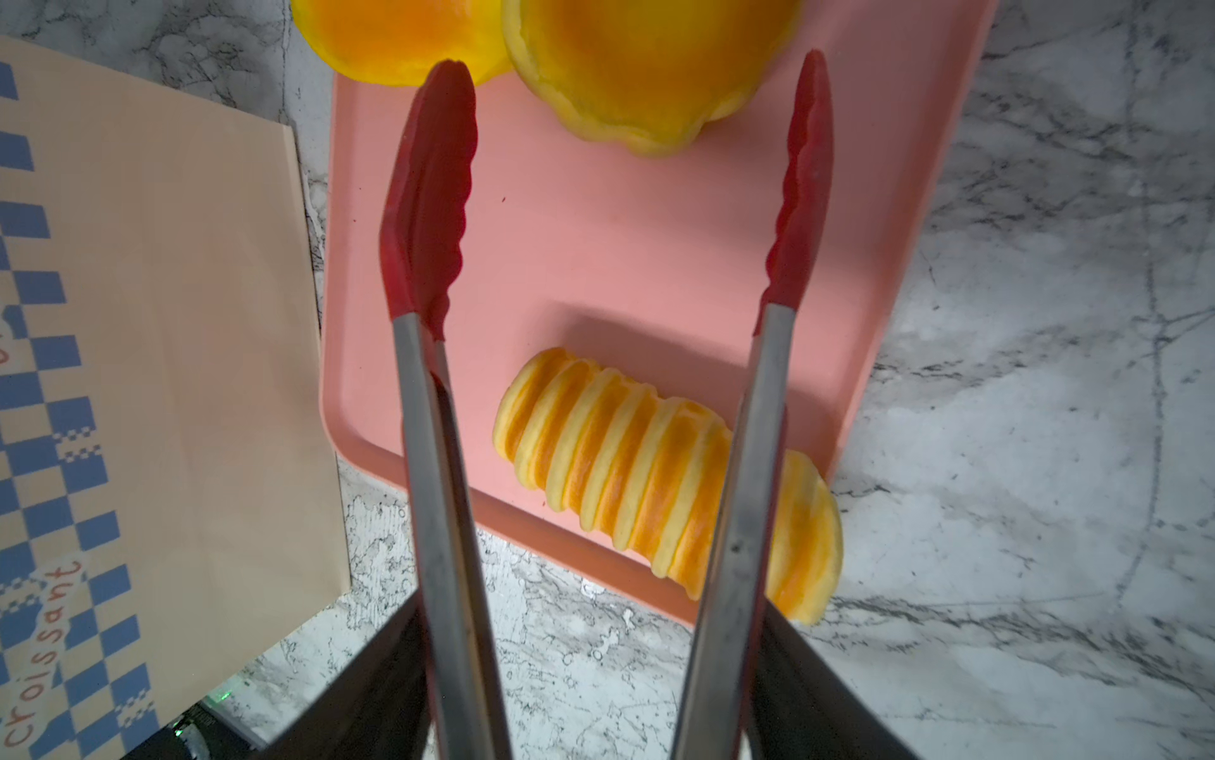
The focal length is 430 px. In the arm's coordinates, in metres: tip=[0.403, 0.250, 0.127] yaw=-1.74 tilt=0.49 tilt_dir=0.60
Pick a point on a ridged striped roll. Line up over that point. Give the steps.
Ridged striped roll: pixel (622, 452)
Spot straight below the gripper: (647, 491)
Gap right in the image ≈ -0.011 m
Gap up in the image ≈ 0.012 m
Image right, in the arm's axes = (cos(yaw), sin(yaw)) = (cos(-1.74), sin(-1.74)) = (-0.168, -0.986)
Image up, in the arm's axes = (-sin(yaw), cos(yaw)) = (0.986, -0.168)
Move = gap right × image right + gap up × image up = -0.011 × (-0.168, -0.986) + 0.012 × (0.986, -0.168) = (0.014, 0.009) m
Target = tip + move = (0.403, 0.250) + (0.014, 0.009) = (0.417, 0.259) m
Length of the move = √(0.014² + 0.009²) = 0.017 m
Lined up before the move (within 0.02 m)? 0.017 < 0.02, so yes
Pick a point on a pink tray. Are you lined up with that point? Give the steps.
Pink tray: pixel (617, 246)
Spot straight below the gripper: (647, 491)
Gap right in the image ≈ -0.023 m
Gap up in the image ≈ 0.088 m
Image right, in the arm's axes = (cos(yaw), sin(yaw)) = (cos(-1.74), sin(-1.74)) = (-0.168, -0.986)
Image up, in the arm's axes = (-sin(yaw), cos(yaw)) = (0.986, -0.168)
Move = gap right × image right + gap up × image up = -0.023 × (-0.168, -0.986) + 0.088 × (0.986, -0.168) = (0.091, 0.008) m
Target = tip + move = (0.403, 0.250) + (0.091, 0.008) = (0.494, 0.258) m
Length of the move = √(0.091² + 0.008²) = 0.091 m
Lined up (within 0.02 m)? 0.091 ≥ 0.02, so no
